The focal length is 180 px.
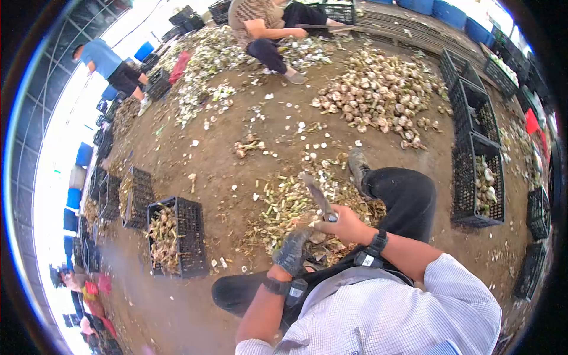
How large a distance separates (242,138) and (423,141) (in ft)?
3.38

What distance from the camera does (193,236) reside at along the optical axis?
33.40 inches

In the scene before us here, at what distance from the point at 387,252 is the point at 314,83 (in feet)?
3.44

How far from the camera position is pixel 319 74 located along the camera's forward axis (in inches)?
39.60

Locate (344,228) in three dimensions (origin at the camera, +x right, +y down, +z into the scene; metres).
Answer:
(0.133, 0.100, 0.391)

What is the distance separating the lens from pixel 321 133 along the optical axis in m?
0.95

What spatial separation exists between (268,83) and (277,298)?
1.22m

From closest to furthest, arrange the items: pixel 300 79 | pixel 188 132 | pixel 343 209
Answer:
pixel 343 209 → pixel 300 79 → pixel 188 132

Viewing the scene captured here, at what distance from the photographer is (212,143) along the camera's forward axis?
1097 millimetres

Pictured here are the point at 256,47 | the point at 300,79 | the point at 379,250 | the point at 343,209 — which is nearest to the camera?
the point at 379,250

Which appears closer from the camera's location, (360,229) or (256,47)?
(360,229)

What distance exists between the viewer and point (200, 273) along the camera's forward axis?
2.805 feet

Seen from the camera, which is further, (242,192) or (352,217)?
(242,192)

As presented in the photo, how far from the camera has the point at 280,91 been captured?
1066mm

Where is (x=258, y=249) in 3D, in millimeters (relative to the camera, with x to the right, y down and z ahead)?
(-134, 313, 826)

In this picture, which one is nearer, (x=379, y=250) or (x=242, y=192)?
(x=379, y=250)

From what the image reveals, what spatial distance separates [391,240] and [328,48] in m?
1.24

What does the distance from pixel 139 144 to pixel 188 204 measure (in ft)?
3.95

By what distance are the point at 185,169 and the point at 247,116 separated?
0.55 m

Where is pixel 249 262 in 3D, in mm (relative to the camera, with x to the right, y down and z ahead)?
(-178, 383, 817)

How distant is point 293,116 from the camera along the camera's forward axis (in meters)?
1.00

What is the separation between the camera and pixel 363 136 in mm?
894

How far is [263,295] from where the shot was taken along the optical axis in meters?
0.36
